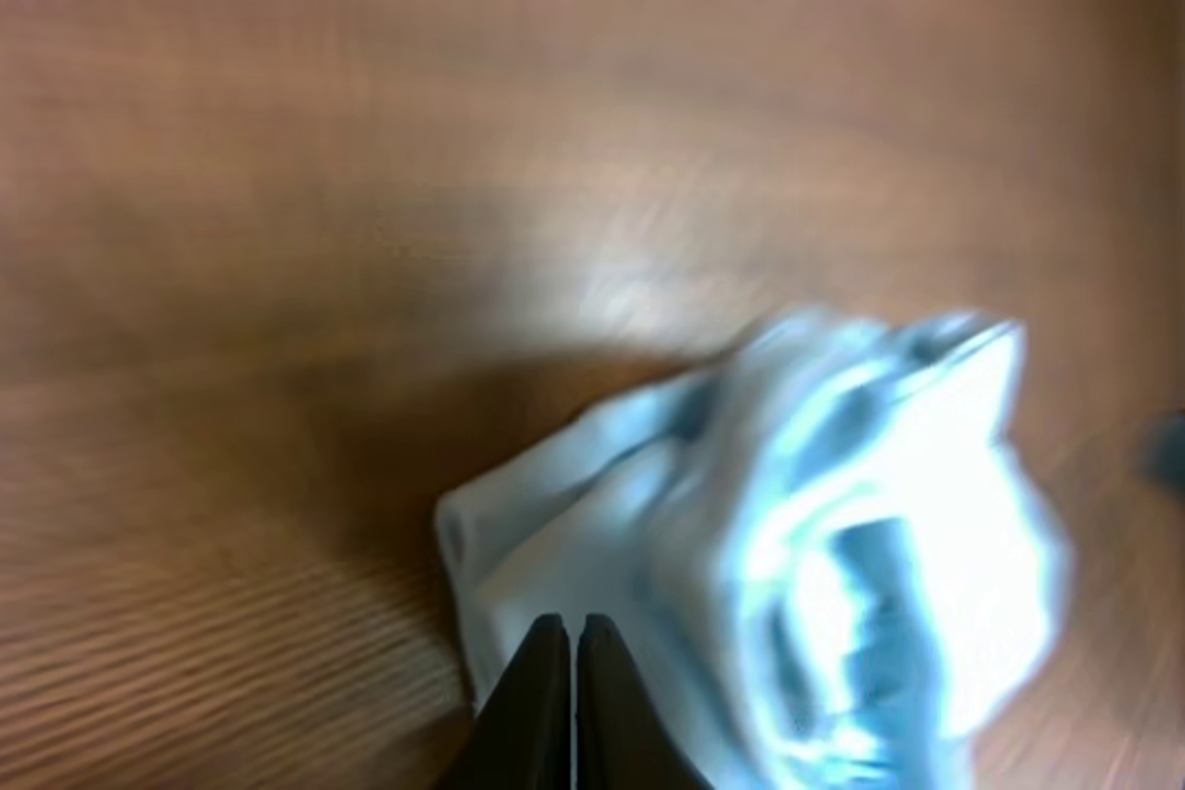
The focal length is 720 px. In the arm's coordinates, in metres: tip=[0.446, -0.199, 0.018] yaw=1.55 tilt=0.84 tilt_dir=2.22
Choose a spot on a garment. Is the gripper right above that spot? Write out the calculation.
Garment: at (782, 505)
Spot straight below the gripper: (472, 610)
Error right in the picture ≈ 0.034 m
Error up in the picture ≈ 0.018 m
Picture right, in the arm's axes = (cos(yaw), sin(yaw)) = (cos(1.55), sin(1.55)) = (0.021, 1.000)
Picture up, in the arm's axes = (-sin(yaw), cos(yaw)) = (-1.000, 0.021)
Move = error right · picture right + error up · picture up = 0.034 · (0.021, 1.000) + 0.018 · (-1.000, 0.021) = (-0.017, 0.034) m
New position = tip + move = (0.446, -0.199) + (-0.017, 0.034) = (0.429, -0.165) m
Length of the move = √((-0.017)² + 0.034²) = 0.038 m
Lined up (within 0.02 m)? 0.038 ≥ 0.02, so no
